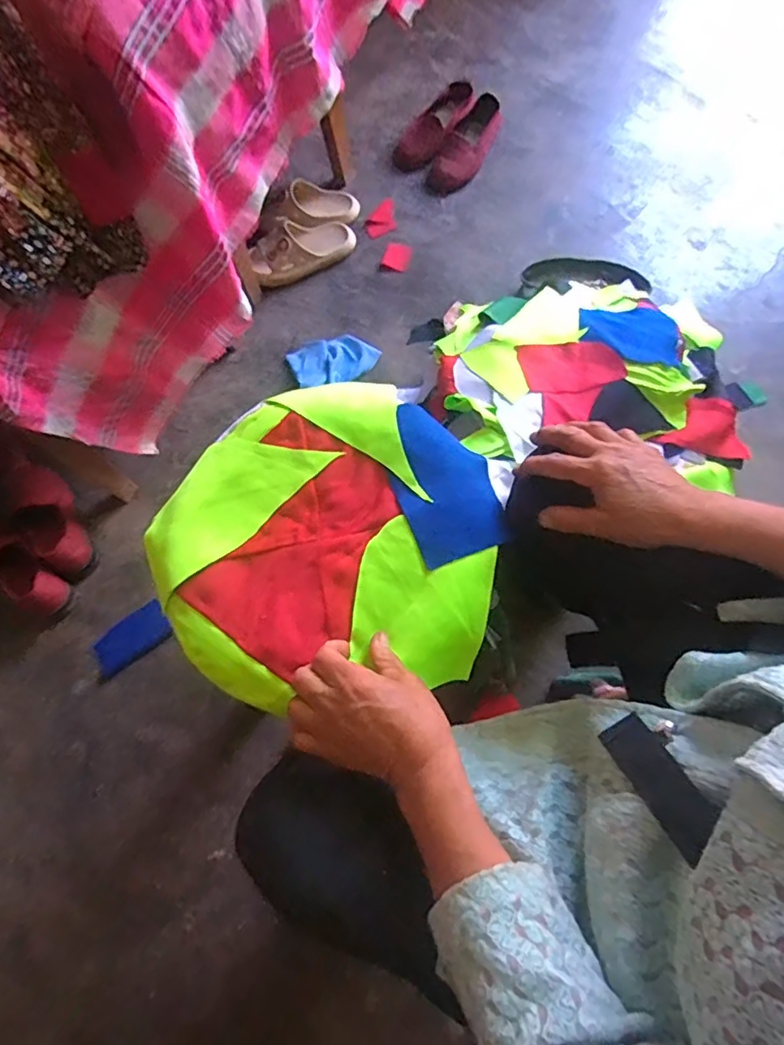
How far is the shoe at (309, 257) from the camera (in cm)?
108.4
